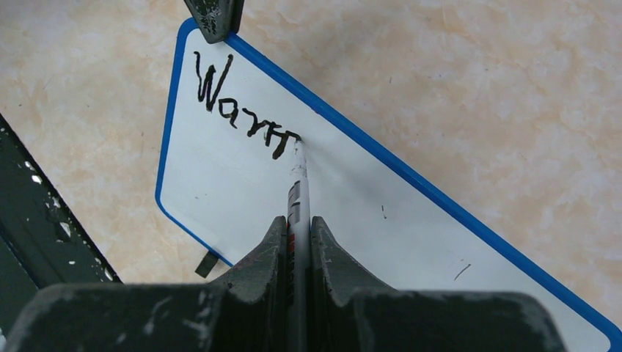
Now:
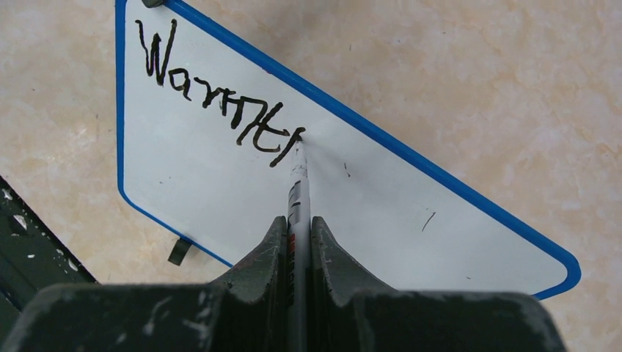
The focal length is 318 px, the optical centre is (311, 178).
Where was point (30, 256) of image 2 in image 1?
[71, 262]
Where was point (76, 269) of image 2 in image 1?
[111, 278]
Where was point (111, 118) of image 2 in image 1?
[155, 136]
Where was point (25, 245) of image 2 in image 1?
[67, 251]
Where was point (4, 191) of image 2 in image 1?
[53, 199]
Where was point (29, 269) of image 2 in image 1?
[69, 275]
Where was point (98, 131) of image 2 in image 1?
[142, 148]
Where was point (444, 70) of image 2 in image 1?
[485, 107]
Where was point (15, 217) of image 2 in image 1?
[61, 224]
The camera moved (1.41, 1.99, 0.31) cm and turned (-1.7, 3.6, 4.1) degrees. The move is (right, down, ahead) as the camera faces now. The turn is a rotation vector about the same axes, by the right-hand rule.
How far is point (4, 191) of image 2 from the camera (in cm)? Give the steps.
In image 1: (53, 199)
Lens distortion: small
Without the rotation = (53, 199) rotated by (1.7, -3.6, -4.1) degrees = (21, 211)
Shift in y = 211 - 191 = 20 px
Pixels from centre = 211 - 178 = 33 px
Depth = (focal length * move down - pixels from centre * move ahead) / shift = (318 * 1.99 - 33 * 0.31) / 20 = (632.82 - 10.23) / 20 = 622.59 / 20 = 31.1 cm
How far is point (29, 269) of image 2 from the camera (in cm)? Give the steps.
In image 1: (69, 275)
Lens distortion: small
Without the rotation = (69, 275) rotated by (1.7, -3.6, -4.1) degrees = (46, 288)
Shift in y = 288 - 269 = 19 px
Pixels from centre = 288 - 178 = 110 px
Depth = (focal length * move down - pixels from centre * move ahead) / shift = (318 * 1.99 - 110 * 0.31) / 19 = (632.82 - 34.1) / 19 = 598.72 / 19 = 31.5 cm
